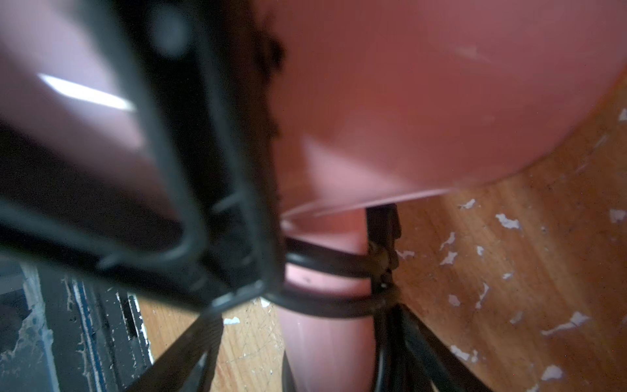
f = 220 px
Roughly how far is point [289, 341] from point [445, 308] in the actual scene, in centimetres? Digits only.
9.9
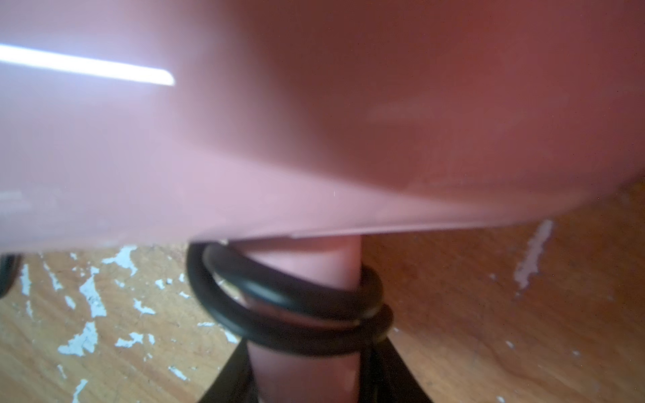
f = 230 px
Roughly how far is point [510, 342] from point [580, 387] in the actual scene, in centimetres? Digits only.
3.3
